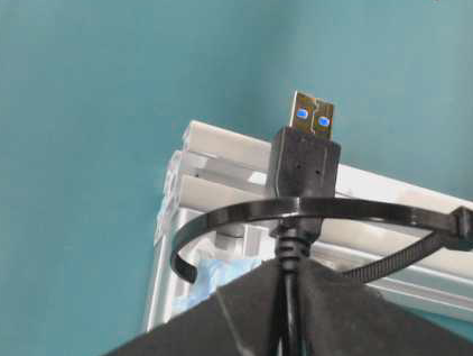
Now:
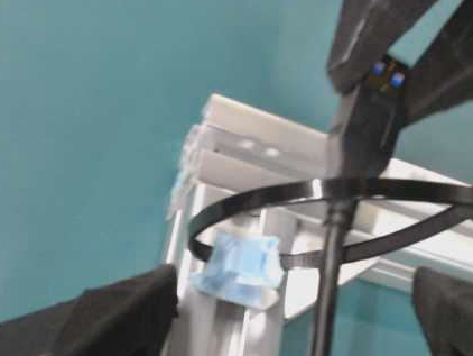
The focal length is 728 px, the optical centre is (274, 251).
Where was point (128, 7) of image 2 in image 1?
[106, 40]
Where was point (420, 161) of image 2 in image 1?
[401, 175]
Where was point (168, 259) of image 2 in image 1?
[156, 287]
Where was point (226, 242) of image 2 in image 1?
[210, 264]
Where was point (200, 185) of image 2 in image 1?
[182, 210]
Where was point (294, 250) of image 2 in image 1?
hidden
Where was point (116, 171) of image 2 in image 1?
[100, 200]
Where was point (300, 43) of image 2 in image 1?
[277, 66]
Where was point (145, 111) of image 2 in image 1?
[126, 141]
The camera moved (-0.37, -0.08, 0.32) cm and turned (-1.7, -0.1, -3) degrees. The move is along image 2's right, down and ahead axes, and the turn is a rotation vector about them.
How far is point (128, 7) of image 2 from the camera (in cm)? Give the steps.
Match in image 1: (106, 40)
Lens distortion: small
Without the rotation = (106, 40) rotated by (1.7, 0.1, 3) degrees = (118, 8)
Disparity in x = 118 - 128 = -10 px
Pixels from centre = 118 - 274 = -156 px
Depth = (focal length * move right - pixels from centre * move ahead) / disparity = (728 * (-0.37) - (-156) * 0.32) / (-10) = (-269.36 - (-49.92)) / (-10) = -219.44 / (-10) = 21.9 cm
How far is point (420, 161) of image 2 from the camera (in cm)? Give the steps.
Match in image 1: (401, 175)
Lens distortion: small
Without the rotation = (401, 175) rotated by (1.7, 0.1, 3) degrees = (407, 160)
Disparity in x = 407 - 420 = -13 px
Pixels from centre = 407 - 274 = 133 px
Depth = (focal length * move right - pixels from centre * move ahead) / disparity = (728 * (-0.37) - 133 * 0.32) / (-13) = (-269.36 - 42.56) / (-13) = -311.92 / (-13) = 24.0 cm
